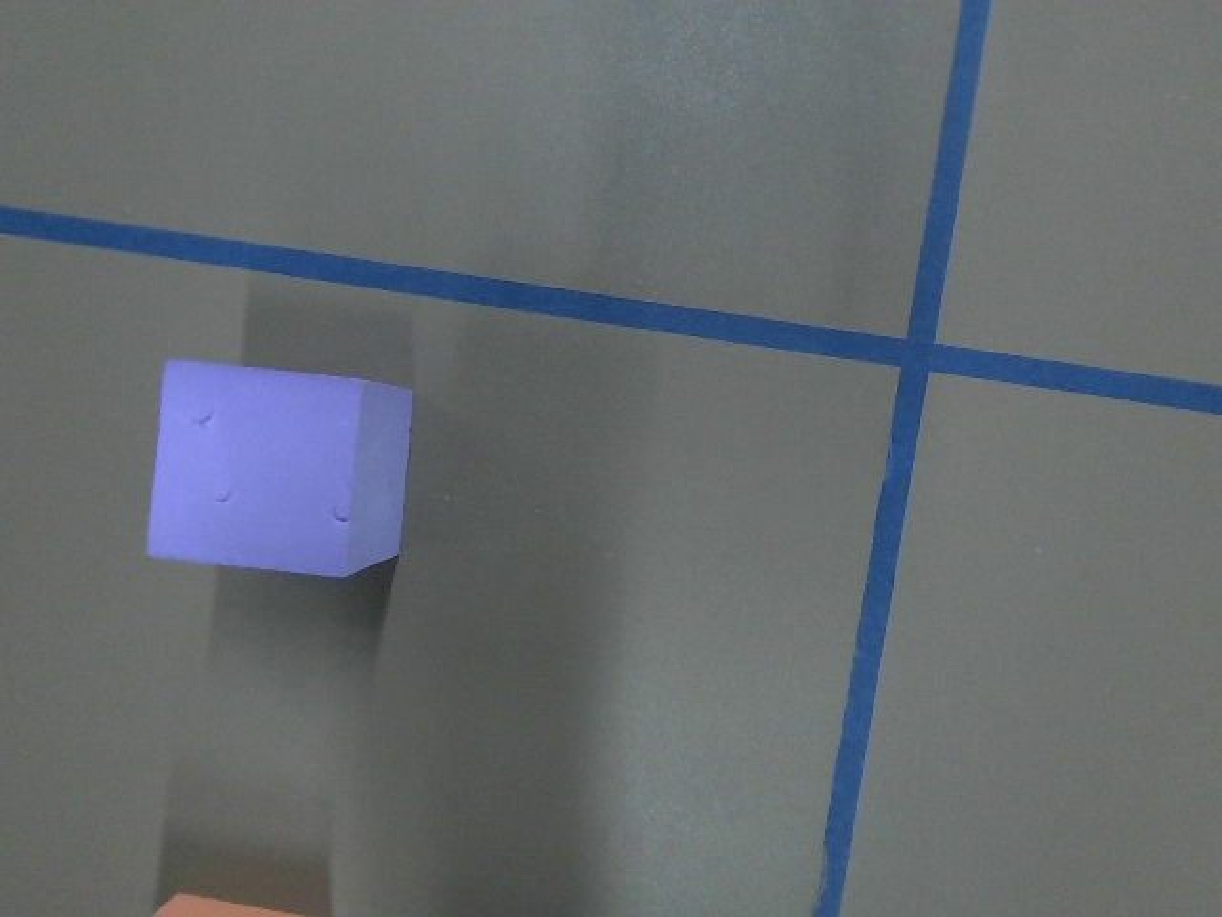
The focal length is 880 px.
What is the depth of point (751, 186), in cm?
32.2
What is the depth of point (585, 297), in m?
0.33
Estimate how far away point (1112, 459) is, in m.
0.32
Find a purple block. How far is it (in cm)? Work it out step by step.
Pixel: (281, 467)
Edges: (157, 458), (404, 483)
Apparent size = √((404 - 157)² + (483 - 458)²) = 248 px
Actual size ≈ 8.0 cm
Depth = focal length · actual size / apparent size = 880 · 8.0 / 248 = 28.4 cm
